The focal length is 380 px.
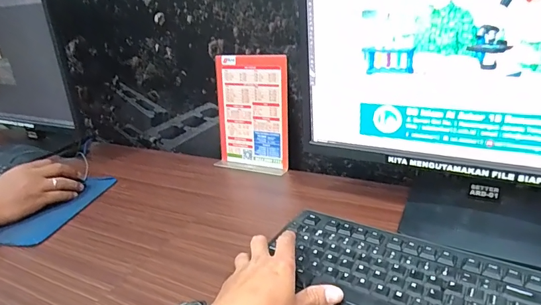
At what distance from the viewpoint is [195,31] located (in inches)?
28.87

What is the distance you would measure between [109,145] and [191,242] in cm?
55.9

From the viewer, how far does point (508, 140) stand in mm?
443

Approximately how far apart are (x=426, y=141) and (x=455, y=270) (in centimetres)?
16.9

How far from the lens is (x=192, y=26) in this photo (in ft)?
2.41

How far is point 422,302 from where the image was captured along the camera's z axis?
367mm

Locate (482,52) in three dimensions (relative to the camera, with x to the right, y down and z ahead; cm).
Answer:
(24.0, -11.4, 42.7)

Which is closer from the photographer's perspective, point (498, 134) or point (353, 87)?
point (498, 134)

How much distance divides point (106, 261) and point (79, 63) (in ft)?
2.03

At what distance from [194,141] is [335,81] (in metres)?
0.43

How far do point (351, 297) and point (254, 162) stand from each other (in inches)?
15.93

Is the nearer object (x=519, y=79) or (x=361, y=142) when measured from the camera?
(x=519, y=79)

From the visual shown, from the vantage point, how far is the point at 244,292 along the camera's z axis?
1.061 feet

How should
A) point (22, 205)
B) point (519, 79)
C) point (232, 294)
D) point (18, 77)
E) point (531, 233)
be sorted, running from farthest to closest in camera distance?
point (18, 77) > point (22, 205) > point (531, 233) > point (519, 79) > point (232, 294)

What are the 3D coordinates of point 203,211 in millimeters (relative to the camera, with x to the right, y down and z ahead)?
(-110, 98, 622)

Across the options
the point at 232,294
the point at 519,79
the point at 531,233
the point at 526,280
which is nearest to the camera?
the point at 232,294

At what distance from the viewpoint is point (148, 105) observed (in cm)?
86.8

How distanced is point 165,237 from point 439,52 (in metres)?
0.44

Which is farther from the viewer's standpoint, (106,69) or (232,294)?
(106,69)

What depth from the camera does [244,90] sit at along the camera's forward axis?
2.360ft

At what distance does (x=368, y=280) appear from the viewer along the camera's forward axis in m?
0.40

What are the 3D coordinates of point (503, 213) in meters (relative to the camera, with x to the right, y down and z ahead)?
(0.316, 0.083, 0.510)

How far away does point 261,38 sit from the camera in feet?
2.21
